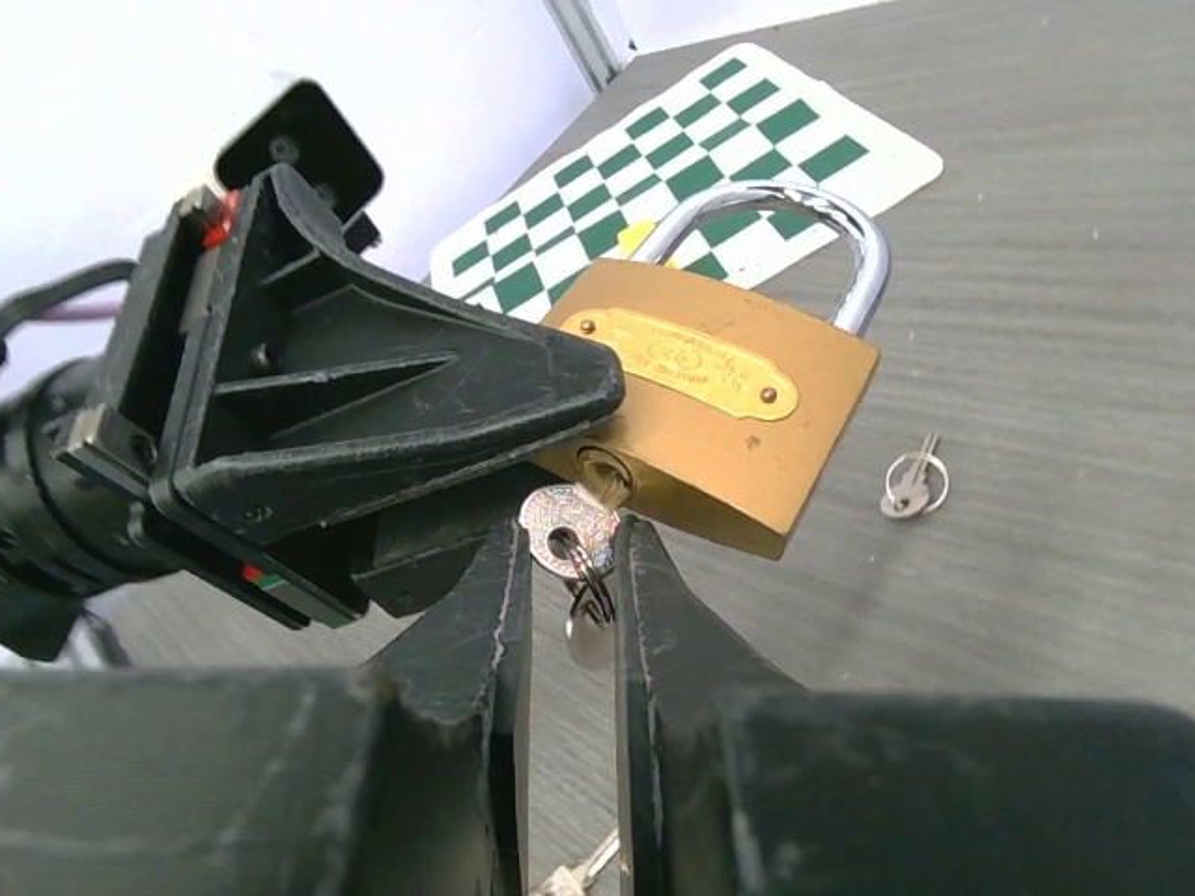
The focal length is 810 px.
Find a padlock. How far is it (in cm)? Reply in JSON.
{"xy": [745, 374], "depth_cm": 15.0}
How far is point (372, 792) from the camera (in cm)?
3.9
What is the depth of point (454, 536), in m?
0.166
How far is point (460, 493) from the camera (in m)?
0.168
